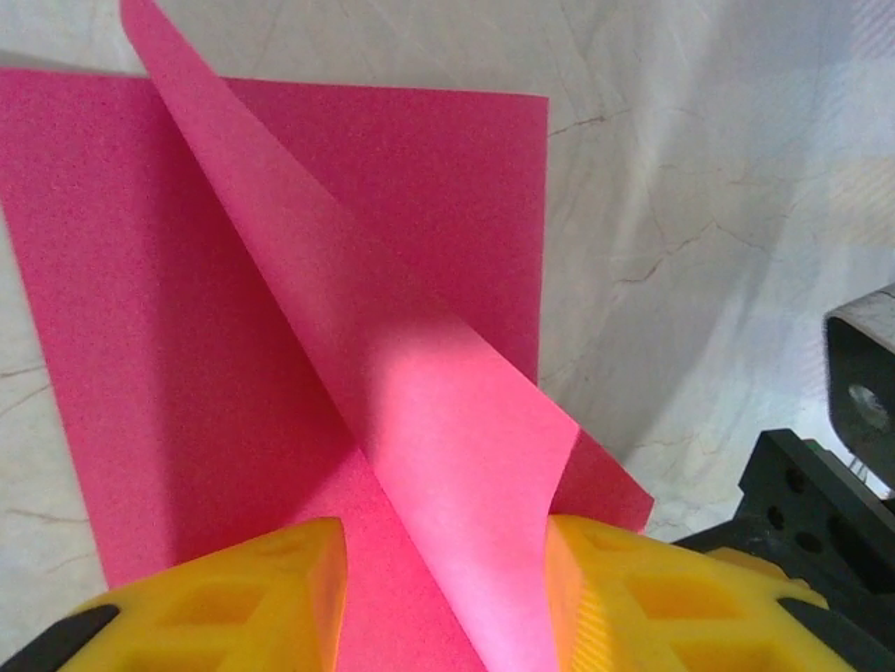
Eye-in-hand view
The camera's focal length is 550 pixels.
Prompt: How big is the gap between the gripper tips and the creased magenta-pink paper sheet seen at column 244, row 286, in mm? Return JSON.
Response: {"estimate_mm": 53}

